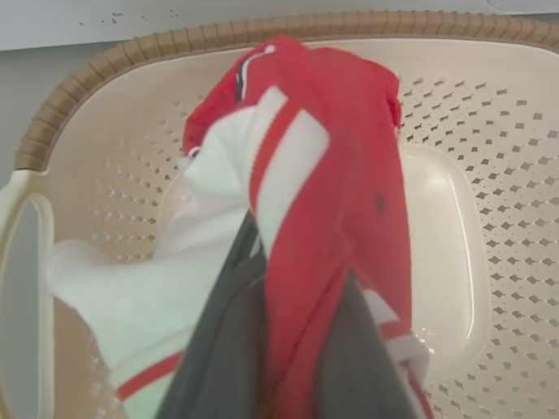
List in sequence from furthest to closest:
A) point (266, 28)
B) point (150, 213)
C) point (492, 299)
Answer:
point (492, 299) → point (150, 213) → point (266, 28)

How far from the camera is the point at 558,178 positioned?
0.820 feet

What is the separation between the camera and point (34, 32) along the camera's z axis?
30.3cm

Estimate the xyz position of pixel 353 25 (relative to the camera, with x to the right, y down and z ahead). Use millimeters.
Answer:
(36, -89, 187)

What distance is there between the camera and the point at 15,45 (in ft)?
1.05

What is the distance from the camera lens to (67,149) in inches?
7.30

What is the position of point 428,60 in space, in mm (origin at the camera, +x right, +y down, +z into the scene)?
(80, -80, 208)

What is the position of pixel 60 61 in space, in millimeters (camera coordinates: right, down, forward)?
(-188, -127, 340)

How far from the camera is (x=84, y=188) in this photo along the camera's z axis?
202 mm

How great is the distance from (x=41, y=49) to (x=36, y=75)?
0.083ft

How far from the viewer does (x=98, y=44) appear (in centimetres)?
33.4

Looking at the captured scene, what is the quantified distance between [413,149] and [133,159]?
20.6cm

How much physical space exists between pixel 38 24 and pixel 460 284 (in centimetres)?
37.9

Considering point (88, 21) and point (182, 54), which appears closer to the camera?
point (182, 54)

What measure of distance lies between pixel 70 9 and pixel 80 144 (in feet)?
0.48

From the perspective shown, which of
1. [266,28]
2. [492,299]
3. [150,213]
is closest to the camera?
[266,28]

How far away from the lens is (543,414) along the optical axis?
0.793 feet

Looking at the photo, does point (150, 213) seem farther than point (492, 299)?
No

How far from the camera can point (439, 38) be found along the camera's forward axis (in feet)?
0.63

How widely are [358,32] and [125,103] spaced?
122 millimetres

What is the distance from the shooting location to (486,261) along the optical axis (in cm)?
32.2

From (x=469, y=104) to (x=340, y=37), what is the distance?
4.22 inches

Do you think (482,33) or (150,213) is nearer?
(482,33)
